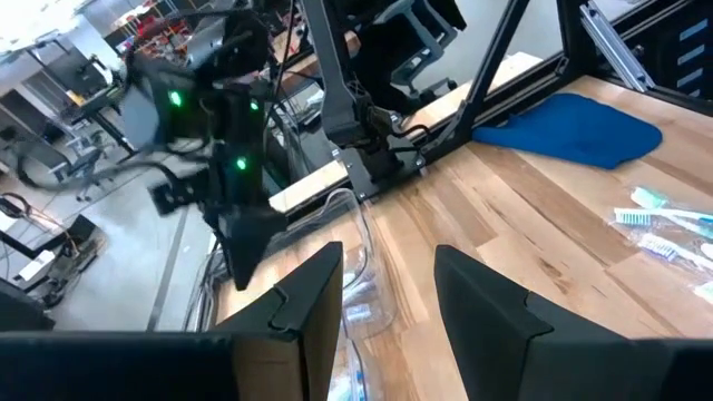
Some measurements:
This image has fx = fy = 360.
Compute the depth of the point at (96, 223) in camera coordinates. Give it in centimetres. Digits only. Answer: 416.5
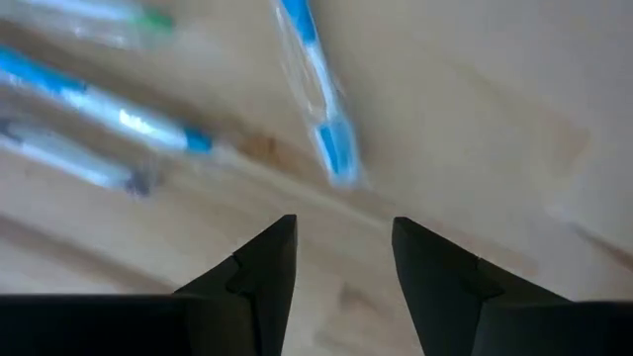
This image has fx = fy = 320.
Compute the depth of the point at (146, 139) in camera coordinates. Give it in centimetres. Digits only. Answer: 16.6
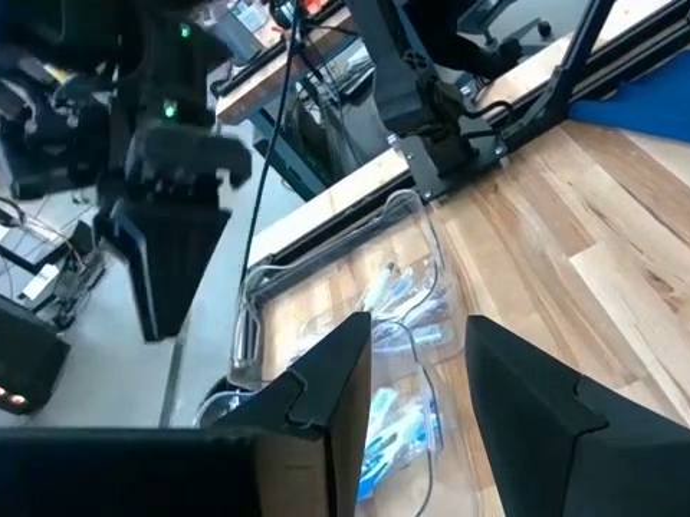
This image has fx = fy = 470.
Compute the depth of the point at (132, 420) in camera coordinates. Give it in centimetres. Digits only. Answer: 243.4
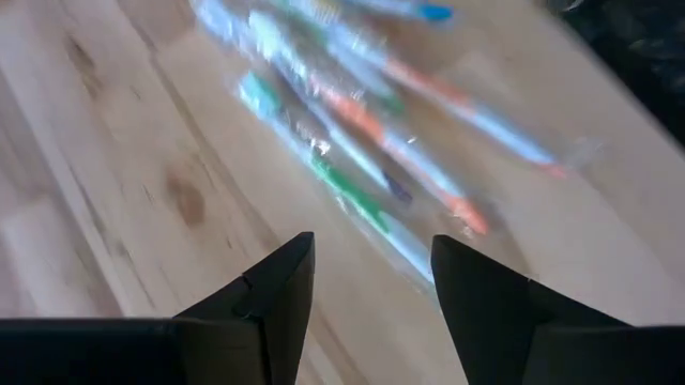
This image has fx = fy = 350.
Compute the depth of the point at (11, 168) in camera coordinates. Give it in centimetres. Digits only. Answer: 22.3
